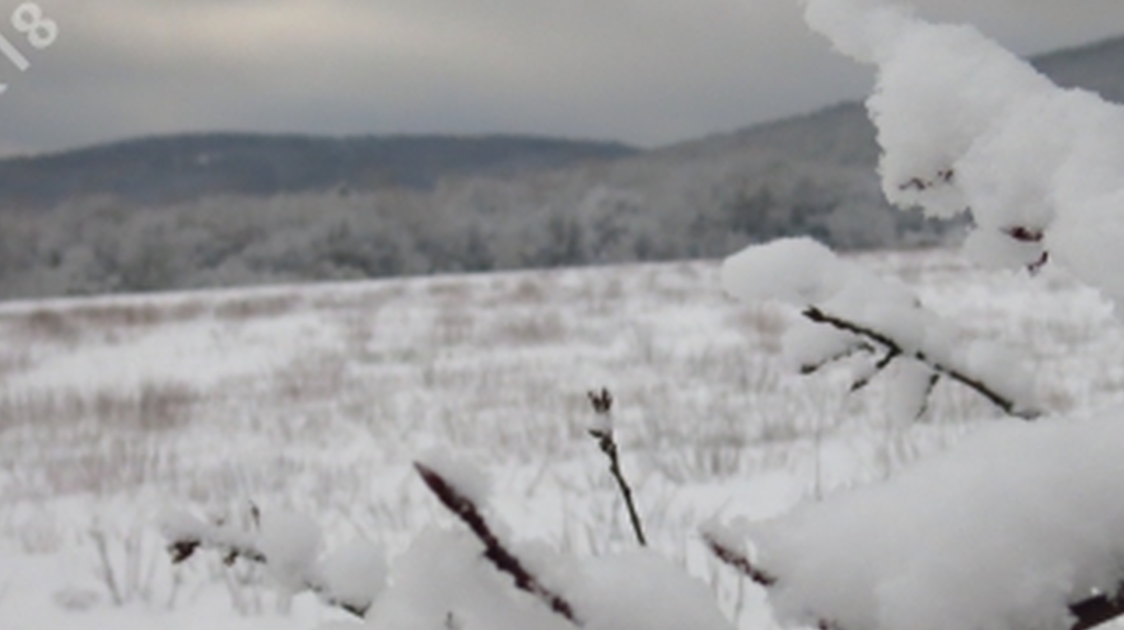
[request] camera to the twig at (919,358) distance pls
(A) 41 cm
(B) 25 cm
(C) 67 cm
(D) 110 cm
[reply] A
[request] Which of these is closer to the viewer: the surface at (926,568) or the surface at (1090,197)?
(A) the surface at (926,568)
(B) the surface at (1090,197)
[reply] A
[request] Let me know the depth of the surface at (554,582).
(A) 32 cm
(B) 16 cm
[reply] A
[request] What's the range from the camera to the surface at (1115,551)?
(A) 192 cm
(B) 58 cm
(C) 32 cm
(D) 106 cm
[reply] C
